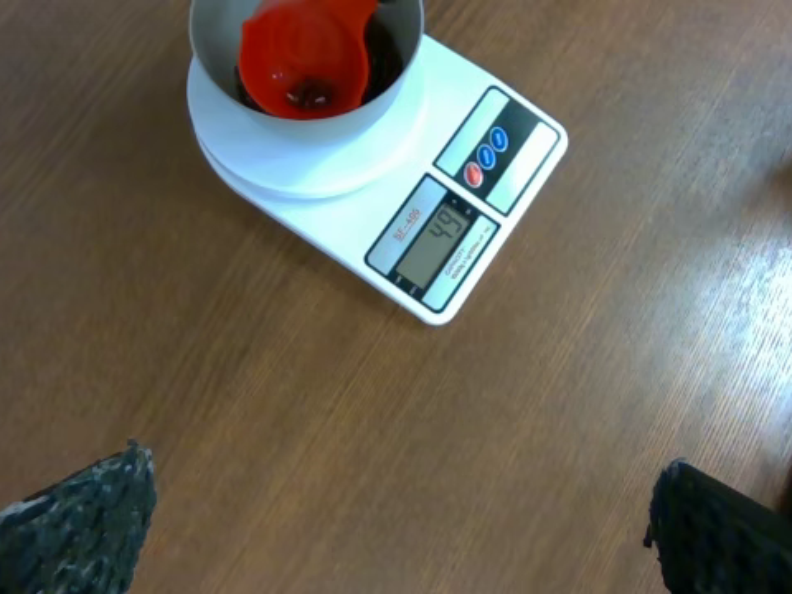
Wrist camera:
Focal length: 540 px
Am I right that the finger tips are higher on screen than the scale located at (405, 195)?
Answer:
no
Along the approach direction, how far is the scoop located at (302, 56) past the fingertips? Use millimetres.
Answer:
about 202mm
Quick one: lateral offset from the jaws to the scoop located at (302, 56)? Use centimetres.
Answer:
5.1cm left
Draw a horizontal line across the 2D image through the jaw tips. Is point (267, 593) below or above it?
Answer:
below
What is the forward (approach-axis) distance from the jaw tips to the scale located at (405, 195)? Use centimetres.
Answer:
about 24.4cm
